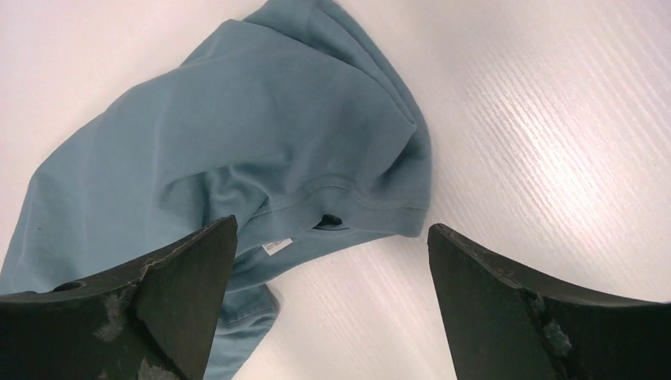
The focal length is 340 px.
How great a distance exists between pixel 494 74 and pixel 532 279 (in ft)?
0.52

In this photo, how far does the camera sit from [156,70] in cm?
27.2

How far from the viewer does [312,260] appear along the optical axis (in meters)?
0.26

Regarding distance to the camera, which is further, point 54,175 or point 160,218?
point 54,175

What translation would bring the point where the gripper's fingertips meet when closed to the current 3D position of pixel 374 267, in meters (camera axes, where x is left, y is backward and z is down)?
(-0.030, -0.096, 0.038)

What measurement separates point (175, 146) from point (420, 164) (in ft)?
0.55

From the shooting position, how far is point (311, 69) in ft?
0.72

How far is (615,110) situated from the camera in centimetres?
19.0

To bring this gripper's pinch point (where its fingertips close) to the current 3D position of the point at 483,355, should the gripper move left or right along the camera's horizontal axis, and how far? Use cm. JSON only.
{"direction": "right", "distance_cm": 4.3}

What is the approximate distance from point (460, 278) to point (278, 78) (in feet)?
0.55

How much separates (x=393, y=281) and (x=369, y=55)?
0.15m

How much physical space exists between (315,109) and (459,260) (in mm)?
144

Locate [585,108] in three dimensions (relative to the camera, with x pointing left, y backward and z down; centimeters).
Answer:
(-14.2, -19.4, -4.8)

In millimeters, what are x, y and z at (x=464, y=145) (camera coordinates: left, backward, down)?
(-80, -215, -29)

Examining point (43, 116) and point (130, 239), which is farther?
point (43, 116)

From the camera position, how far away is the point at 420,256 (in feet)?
0.77

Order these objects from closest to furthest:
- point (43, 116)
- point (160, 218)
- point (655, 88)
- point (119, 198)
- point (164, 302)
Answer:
point (164, 302), point (655, 88), point (160, 218), point (119, 198), point (43, 116)

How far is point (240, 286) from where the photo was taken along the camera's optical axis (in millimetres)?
264

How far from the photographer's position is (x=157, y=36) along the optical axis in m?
0.27

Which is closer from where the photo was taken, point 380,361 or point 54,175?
point 380,361

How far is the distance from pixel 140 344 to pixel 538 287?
93 mm

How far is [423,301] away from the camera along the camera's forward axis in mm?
239

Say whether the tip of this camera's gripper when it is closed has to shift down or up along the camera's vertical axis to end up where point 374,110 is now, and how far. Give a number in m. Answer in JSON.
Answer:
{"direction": "up", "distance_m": 0.068}

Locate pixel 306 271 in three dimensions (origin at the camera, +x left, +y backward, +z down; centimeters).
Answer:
(2.4, -26.2, 6.2)

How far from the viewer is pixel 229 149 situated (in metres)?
0.23

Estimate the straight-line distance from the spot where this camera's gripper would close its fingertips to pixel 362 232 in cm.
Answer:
9.1

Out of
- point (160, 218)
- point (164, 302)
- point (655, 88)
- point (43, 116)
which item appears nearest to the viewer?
point (164, 302)
